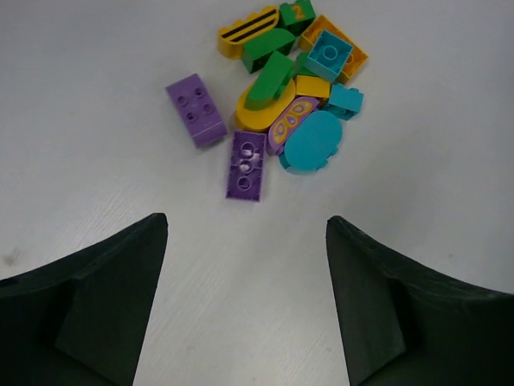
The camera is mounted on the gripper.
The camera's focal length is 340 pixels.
please estimate depth for the purple rectangular plastic brick seen at (189, 96) -> Roughly 29.1 cm.
Do we move right or left to line up with the purple rectangular plastic brick seen at (189, 96)? -> Left.
